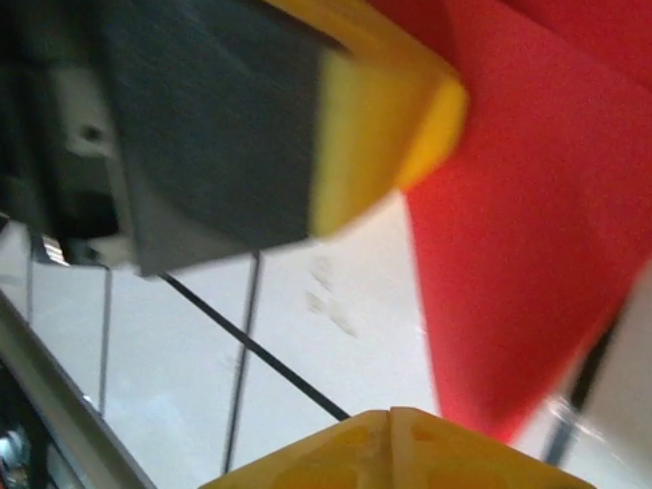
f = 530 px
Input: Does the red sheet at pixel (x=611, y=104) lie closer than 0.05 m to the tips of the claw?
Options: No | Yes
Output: No
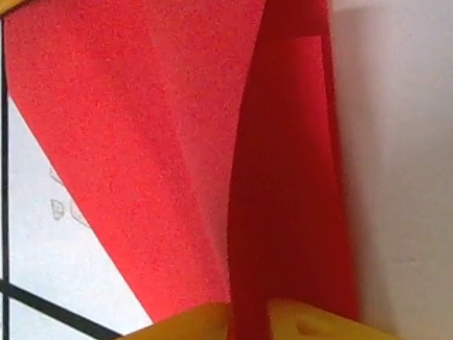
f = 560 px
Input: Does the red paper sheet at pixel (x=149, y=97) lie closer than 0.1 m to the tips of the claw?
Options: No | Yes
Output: Yes
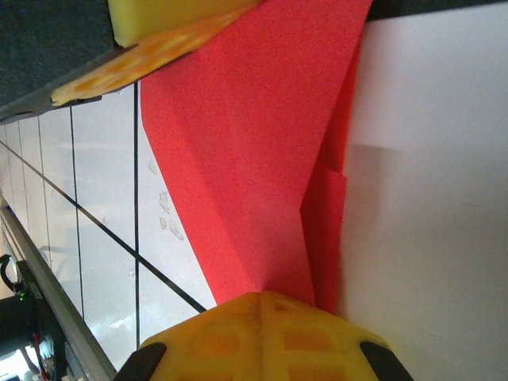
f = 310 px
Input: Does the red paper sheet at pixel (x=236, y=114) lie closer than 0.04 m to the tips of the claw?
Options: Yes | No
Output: No
